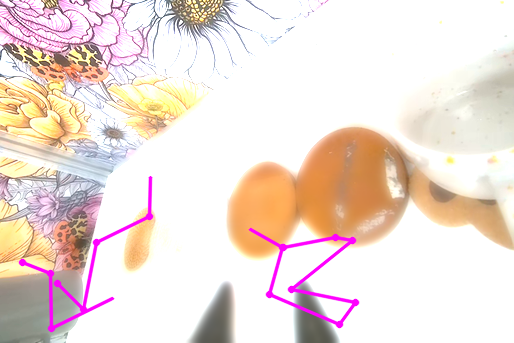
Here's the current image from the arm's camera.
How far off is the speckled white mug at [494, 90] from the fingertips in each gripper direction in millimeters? Right 173 millimeters, up 34 millimeters, forward 124 millimeters
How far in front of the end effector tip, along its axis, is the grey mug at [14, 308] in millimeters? 133 millimeters
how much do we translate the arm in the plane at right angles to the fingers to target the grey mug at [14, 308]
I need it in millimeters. Left 290 millimeters, down 212 millimeters
